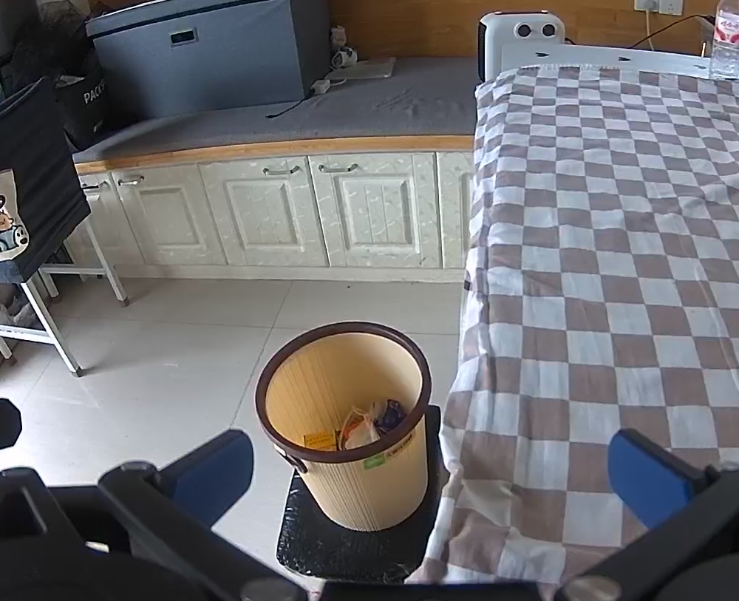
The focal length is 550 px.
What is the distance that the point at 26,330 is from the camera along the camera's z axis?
1.522 meters

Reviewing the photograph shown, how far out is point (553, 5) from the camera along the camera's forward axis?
1.522 m

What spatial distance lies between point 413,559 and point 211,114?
1.375 meters

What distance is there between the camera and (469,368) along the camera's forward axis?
43.0cm

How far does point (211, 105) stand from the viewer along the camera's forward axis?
1.595m

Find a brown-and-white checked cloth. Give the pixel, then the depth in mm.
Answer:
(683,259), 492 mm

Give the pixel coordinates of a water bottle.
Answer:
(729, 30)

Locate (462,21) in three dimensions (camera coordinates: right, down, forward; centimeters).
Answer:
(28.4, -91.8, 162.6)

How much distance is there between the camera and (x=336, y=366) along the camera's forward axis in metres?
0.873

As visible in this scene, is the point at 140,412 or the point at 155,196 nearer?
the point at 140,412

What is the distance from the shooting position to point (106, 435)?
1.377 meters

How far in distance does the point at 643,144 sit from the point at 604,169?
111mm

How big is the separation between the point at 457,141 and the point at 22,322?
63.78 inches

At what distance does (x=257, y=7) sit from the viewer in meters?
1.371

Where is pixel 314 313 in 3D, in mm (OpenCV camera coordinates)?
(-164, 37, 1638)

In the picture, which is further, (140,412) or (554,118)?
(140,412)

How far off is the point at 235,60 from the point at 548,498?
1.522 meters

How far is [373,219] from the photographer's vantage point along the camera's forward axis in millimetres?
1542

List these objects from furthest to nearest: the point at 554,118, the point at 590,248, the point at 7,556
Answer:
the point at 554,118 > the point at 590,248 > the point at 7,556
